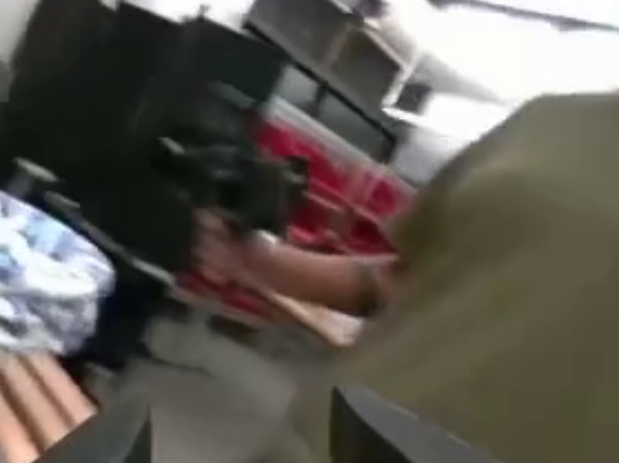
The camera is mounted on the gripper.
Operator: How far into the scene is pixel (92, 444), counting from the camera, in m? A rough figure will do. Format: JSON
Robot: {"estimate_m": 0.08}
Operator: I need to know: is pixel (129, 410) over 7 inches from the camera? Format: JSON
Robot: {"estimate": false}
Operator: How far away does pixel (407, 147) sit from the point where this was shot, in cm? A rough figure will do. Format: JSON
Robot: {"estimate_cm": 517}
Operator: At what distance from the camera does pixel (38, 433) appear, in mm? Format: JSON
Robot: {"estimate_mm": 296}
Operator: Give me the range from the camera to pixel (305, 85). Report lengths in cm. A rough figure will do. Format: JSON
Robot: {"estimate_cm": 503}
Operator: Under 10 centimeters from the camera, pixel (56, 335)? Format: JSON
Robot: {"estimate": false}
